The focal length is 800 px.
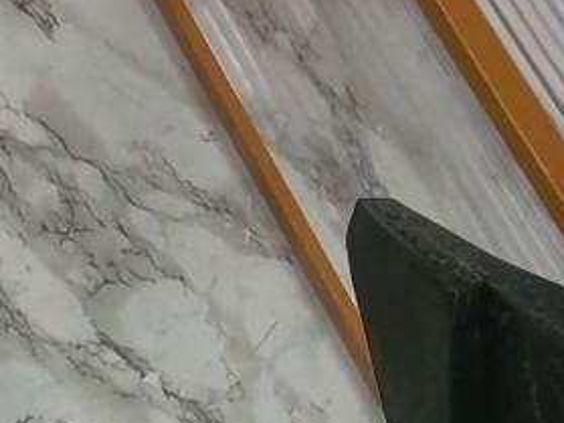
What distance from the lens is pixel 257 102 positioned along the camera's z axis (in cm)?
45.8

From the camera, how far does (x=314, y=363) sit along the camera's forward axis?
1.433 feet

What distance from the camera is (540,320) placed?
0.09 metres

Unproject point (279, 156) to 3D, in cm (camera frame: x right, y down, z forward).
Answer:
(-0.2, -3.1, 45.6)

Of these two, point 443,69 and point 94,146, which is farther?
point 443,69

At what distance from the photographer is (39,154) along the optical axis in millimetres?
405

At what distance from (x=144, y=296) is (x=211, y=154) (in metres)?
0.09

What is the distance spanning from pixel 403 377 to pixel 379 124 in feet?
1.20

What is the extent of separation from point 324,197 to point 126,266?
12.1 centimetres

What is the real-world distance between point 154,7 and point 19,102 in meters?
0.10

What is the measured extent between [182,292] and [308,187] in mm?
95

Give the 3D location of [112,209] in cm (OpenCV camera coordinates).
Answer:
(-8.9, -0.1, 41.3)

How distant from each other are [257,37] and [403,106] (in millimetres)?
98

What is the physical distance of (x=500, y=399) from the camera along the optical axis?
98 millimetres

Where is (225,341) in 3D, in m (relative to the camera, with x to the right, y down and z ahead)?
(-0.030, 0.066, 0.421)

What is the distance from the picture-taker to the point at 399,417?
13.3 cm

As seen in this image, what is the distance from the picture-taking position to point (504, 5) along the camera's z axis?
0.54 metres

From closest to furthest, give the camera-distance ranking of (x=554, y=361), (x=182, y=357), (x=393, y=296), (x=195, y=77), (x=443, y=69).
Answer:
(x=554, y=361) < (x=393, y=296) < (x=182, y=357) < (x=195, y=77) < (x=443, y=69)

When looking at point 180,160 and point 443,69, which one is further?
point 443,69

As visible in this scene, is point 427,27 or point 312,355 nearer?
point 312,355

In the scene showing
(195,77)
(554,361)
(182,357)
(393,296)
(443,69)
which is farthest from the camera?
(443,69)

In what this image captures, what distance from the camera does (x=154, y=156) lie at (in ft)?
1.41

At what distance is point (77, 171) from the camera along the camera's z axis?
1.348 feet
